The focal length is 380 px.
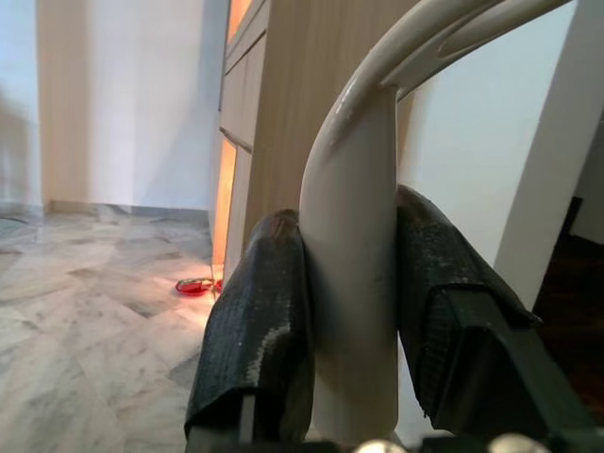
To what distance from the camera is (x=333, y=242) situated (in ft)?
0.240

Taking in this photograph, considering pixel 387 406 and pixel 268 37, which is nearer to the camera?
pixel 387 406

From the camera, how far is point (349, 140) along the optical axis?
0.222ft

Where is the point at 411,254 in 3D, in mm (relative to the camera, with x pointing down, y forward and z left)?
(5, 67, -19)

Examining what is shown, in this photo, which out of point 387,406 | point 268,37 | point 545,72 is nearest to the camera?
point 387,406

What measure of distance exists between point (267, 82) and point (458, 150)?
0.472 metres

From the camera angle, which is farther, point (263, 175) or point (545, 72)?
point (263, 175)

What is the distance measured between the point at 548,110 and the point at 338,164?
2.552ft

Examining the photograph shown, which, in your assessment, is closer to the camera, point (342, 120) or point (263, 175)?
point (342, 120)

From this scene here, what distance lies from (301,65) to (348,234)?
0.931m

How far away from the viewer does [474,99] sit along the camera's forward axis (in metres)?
0.827

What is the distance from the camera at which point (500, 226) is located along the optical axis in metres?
0.753

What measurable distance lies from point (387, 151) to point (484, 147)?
2.694ft

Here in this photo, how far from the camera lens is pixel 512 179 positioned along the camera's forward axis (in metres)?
0.734

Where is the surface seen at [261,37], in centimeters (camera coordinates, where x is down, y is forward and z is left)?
(-47.0, 96.3, 10.2)

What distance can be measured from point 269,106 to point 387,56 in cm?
91.1

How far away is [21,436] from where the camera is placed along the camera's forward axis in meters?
0.907

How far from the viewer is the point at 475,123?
81.8cm

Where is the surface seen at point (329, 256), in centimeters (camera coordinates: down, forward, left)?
(0.6, 7.4, -0.5)

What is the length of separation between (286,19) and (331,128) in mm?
946

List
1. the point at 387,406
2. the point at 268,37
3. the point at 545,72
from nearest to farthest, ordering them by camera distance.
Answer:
1. the point at 387,406
2. the point at 545,72
3. the point at 268,37

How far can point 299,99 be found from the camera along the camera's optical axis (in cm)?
94.0

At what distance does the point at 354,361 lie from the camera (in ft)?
0.260
